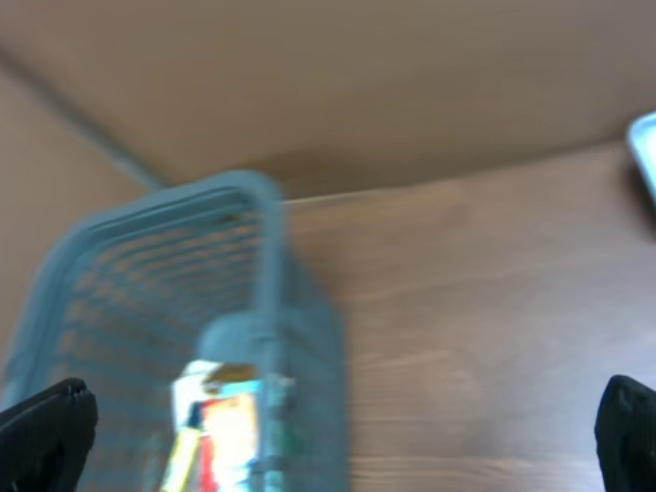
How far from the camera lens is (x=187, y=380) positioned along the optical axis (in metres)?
0.595

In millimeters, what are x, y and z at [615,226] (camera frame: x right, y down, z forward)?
(349, -24, 535)

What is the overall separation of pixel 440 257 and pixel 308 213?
0.237 meters

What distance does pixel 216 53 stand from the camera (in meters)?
0.529

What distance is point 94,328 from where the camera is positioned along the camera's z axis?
502mm

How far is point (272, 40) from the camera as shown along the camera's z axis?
0.501 m

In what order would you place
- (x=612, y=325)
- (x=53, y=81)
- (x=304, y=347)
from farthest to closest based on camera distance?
(x=53, y=81) > (x=612, y=325) > (x=304, y=347)

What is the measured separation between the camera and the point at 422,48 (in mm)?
490

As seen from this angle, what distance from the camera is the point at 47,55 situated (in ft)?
1.849

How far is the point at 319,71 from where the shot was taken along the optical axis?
535 millimetres

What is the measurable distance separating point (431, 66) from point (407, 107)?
69 millimetres

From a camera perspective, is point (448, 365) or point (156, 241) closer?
point (156, 241)

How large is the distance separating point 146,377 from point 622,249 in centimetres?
59.8

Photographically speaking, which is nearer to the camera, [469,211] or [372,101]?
[372,101]

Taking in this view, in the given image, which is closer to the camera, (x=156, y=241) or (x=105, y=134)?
(x=156, y=241)

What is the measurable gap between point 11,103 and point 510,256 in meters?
0.704

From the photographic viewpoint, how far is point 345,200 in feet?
2.358

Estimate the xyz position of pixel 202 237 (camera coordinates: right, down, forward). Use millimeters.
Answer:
(-136, -10, 483)

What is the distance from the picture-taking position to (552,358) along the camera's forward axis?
49.7 centimetres

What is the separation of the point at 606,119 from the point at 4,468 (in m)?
0.657

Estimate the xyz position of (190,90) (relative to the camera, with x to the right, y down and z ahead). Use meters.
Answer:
(-0.183, -0.207, 0.591)

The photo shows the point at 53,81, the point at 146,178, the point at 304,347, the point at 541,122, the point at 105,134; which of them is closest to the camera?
the point at 304,347

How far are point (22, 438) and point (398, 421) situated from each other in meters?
0.508
